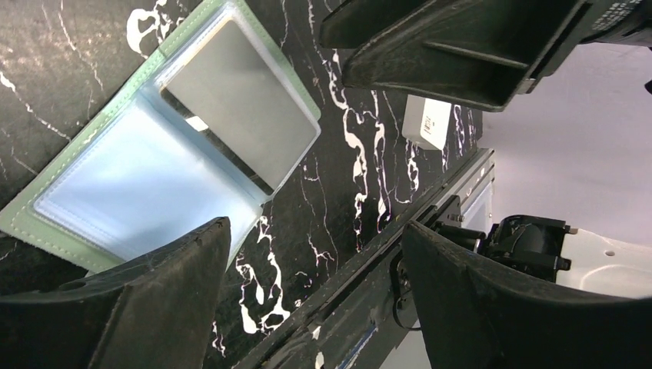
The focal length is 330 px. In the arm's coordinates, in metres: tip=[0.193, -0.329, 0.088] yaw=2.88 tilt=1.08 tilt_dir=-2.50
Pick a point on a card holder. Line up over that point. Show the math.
Card holder: pixel (188, 150)
Going straight down, the gripper lands at: (231, 210)
Offset right in the picture ≈ -0.026 m
Offset up in the picture ≈ 0.034 m
Picture right, in the arm's axes = (cos(yaw), sin(yaw)) = (cos(2.88), sin(2.88)) = (-0.966, 0.259)
Picture up, in the arm's axes = (-sin(yaw), cos(yaw)) = (-0.259, -0.966)
Move = offset right × picture right + offset up × picture up = -0.026 × (-0.966, 0.259) + 0.034 × (-0.259, -0.966) = (0.016, -0.040) m
New position = tip + move = (0.193, -0.329) + (0.016, -0.040) = (0.209, -0.369) m
Length of the move = √(0.016² + (-0.040)²) = 0.043 m
Already lined up (within 0.02 m)? 0.043 ≥ 0.02, so no
